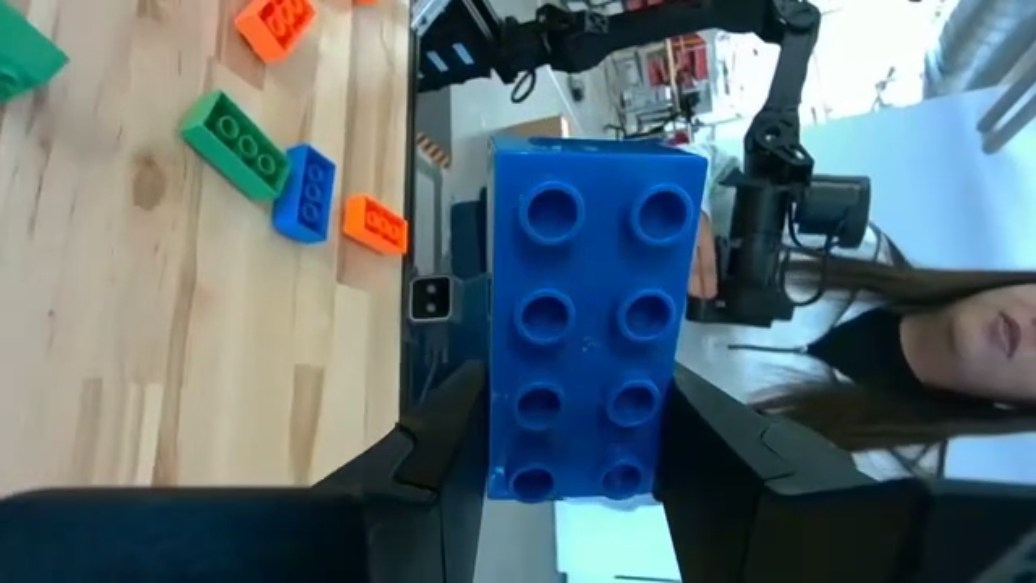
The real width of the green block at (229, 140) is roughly 3.8 centimetres.
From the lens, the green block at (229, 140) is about 31.9 centimetres away.
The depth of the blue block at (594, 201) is 8.7 centimetres.
